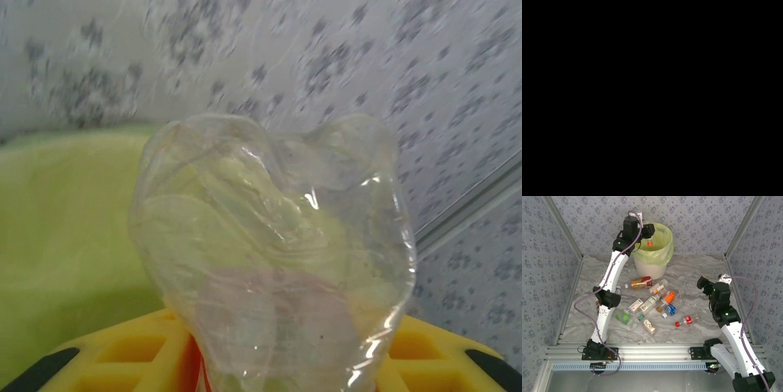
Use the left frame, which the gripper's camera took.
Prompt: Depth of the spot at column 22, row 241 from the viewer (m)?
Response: 0.17

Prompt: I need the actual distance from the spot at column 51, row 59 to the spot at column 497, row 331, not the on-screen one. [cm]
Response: 78

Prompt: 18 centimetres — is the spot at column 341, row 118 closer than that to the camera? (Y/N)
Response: N

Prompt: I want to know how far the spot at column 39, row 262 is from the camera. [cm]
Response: 19

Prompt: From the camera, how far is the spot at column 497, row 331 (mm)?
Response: 598

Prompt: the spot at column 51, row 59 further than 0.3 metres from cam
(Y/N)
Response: N

